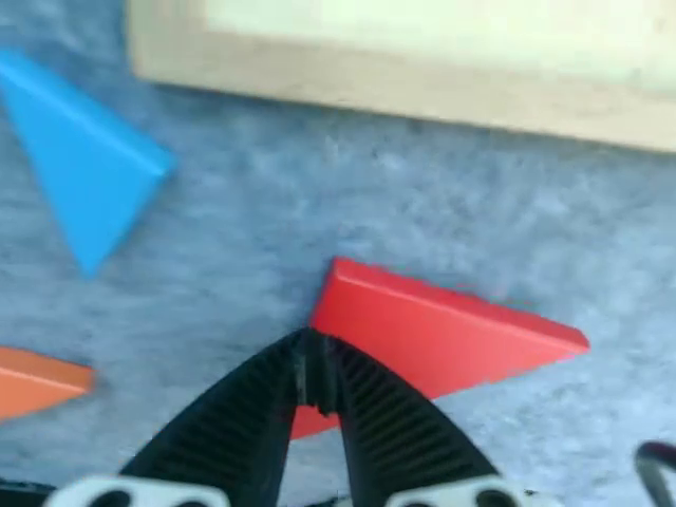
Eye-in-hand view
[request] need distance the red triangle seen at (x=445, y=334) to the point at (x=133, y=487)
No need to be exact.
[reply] roughly 7 centimetres
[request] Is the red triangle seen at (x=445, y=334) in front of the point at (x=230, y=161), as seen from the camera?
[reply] Nope.
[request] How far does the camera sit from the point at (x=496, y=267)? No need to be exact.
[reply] I'd estimate 11 centimetres.
